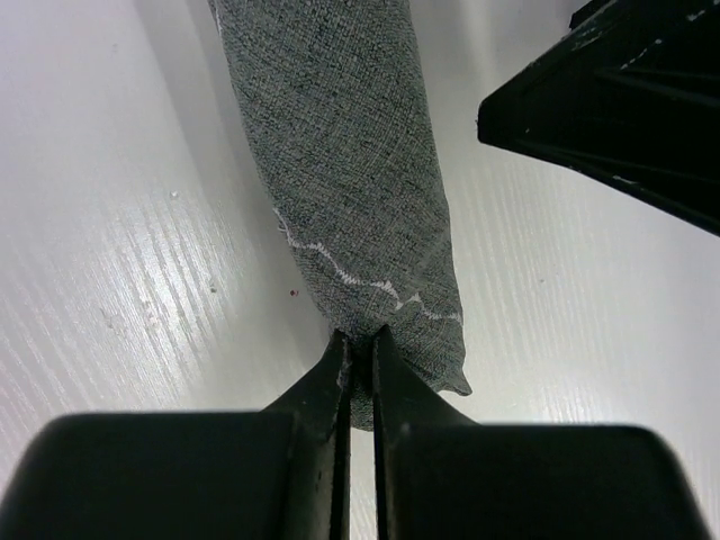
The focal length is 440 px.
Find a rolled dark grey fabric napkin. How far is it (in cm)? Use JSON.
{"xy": [349, 168], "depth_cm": 13.0}
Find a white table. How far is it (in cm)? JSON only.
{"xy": [111, 225], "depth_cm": 14.7}
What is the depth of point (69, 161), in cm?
14.0
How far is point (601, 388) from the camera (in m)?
0.214
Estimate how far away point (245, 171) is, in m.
0.153
